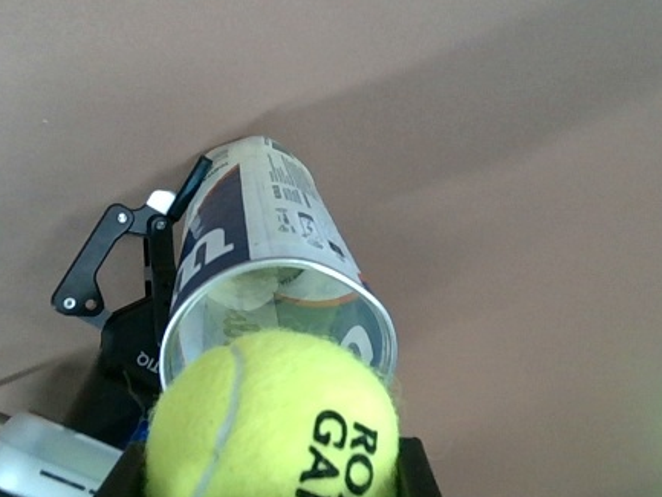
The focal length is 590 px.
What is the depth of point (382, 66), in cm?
36.7
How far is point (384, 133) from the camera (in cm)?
38.6
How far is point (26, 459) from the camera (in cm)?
21.4
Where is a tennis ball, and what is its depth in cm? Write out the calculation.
Pixel: (274, 435)
Edges: (147, 471), (395, 471)
Size in the image = 395 − 147 = 248 px
Real size ≈ 5.6 cm
Depth = focal length × real size ÷ size in the image = 590 × 5.6 ÷ 248 = 13.3 cm
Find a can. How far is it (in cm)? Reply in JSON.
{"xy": [268, 263], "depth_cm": 19.3}
